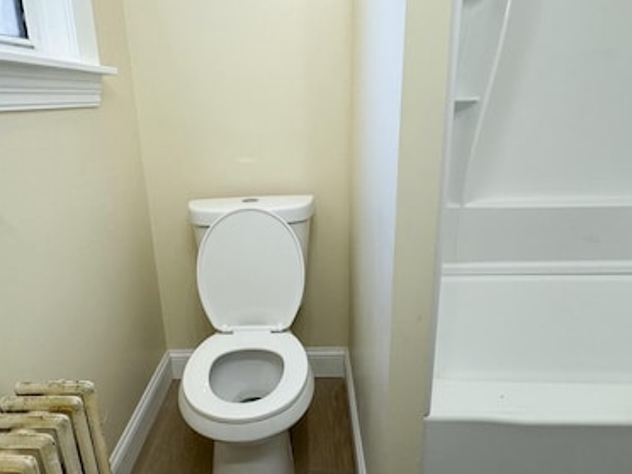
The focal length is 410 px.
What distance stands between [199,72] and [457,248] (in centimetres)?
113

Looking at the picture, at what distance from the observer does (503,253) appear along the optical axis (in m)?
1.57

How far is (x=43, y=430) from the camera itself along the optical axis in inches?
27.3

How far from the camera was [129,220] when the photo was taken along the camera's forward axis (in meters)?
1.38

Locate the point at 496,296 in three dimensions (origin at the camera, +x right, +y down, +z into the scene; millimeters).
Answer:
(646, 207, 1553)

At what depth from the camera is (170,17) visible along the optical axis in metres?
1.33

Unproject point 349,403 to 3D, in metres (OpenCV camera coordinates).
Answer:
(0.12, 0.64, 1.67)

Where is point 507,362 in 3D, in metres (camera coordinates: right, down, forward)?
(0.69, 0.45, 1.58)

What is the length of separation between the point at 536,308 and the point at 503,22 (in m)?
1.00

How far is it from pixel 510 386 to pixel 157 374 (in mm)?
1264

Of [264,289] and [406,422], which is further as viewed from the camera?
[264,289]

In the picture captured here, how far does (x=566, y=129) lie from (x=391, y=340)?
1.10 m

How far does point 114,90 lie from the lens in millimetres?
1271

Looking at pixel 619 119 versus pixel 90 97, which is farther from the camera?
pixel 619 119

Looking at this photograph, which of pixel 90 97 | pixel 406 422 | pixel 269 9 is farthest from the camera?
pixel 269 9

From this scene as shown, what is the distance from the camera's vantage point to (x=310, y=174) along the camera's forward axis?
1533 millimetres

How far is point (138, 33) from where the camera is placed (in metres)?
1.35

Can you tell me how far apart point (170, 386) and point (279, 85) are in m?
1.30

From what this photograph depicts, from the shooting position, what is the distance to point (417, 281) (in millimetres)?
818

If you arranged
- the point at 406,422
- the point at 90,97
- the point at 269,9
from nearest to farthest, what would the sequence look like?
the point at 406,422 < the point at 90,97 < the point at 269,9

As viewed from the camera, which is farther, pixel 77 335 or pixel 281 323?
pixel 281 323

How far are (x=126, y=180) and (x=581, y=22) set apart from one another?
1592 millimetres

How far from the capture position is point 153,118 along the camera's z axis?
4.75 feet
